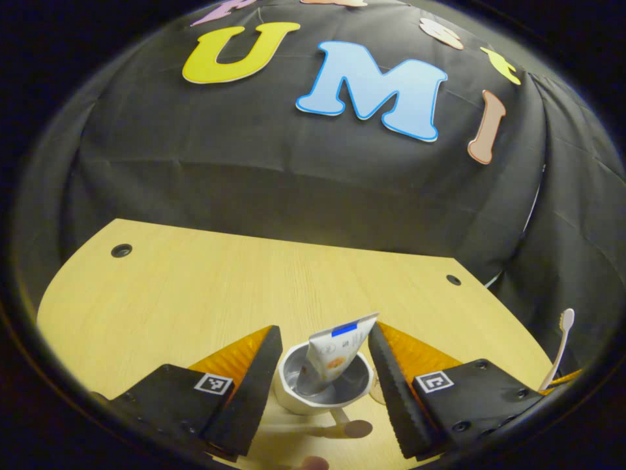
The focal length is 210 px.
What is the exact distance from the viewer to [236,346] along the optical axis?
0.107m

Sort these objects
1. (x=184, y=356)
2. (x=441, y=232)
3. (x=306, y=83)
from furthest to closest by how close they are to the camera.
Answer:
(x=441, y=232) → (x=306, y=83) → (x=184, y=356)

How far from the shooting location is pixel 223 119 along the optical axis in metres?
0.411

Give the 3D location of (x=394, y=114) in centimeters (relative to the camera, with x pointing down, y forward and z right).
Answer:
(-36.8, 44.0, 20.9)

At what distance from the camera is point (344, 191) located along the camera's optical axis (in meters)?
0.527

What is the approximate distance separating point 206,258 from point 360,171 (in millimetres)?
438

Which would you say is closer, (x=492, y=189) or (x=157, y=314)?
(x=157, y=314)

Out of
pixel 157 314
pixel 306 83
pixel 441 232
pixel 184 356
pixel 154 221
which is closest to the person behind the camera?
pixel 184 356

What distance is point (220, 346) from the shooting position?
0.228 m

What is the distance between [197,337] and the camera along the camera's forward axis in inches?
9.00

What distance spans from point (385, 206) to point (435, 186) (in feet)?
0.623

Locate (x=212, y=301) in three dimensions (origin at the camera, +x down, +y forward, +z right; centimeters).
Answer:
(12.3, 30.4, -16.8)

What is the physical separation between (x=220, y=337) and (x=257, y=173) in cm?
41.1

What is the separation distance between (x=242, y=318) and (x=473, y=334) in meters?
0.500

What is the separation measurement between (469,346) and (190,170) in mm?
813

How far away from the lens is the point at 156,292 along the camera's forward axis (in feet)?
0.899

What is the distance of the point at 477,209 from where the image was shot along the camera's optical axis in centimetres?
59.2

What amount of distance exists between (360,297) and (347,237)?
227 mm

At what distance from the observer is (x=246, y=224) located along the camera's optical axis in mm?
531

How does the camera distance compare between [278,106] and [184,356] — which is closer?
[184,356]

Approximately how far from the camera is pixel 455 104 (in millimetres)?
406

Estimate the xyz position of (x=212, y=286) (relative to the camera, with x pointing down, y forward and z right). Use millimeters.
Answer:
(103, 333, -182)
